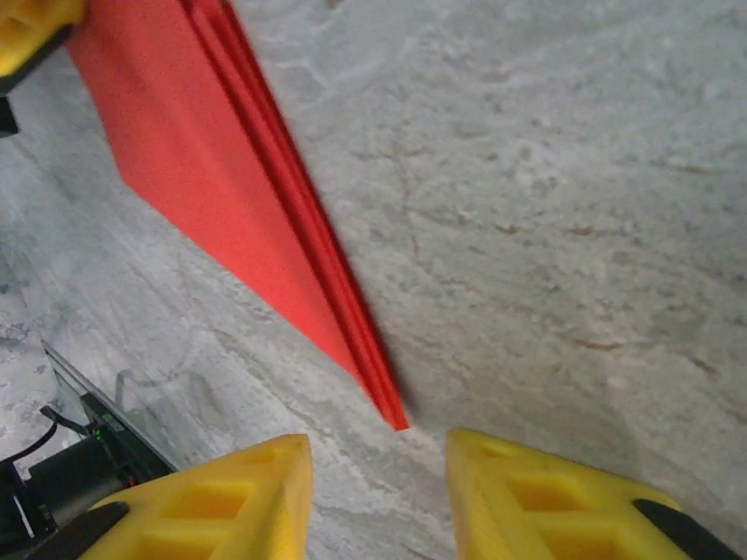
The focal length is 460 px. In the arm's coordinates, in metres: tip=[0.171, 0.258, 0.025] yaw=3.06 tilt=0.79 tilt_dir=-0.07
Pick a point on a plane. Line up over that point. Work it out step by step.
Plane: pixel (234, 197)
Going straight down, the gripper lands at: (415, 425)
Offset right in the picture ≈ -0.059 m
Offset up in the picture ≈ 0.041 m
Picture right, in the arm's axes = (cos(yaw), sin(yaw)) = (cos(3.06), sin(3.06)) = (-0.997, 0.082)
Picture up, in the arm's axes = (-sin(yaw), cos(yaw)) = (-0.082, -0.997)
Move = offset right × picture right + offset up × picture up = -0.059 × (-0.997, 0.082) + 0.041 × (-0.082, -0.997) = (0.055, -0.046) m
Goal = tip + move = (0.171, 0.258) + (0.055, -0.046) = (0.226, 0.212) m
Length of the move = √(0.055² + (-0.046)²) = 0.072 m
Lined up before moving (within 0.02 m)? 0.072 ≥ 0.02, so no
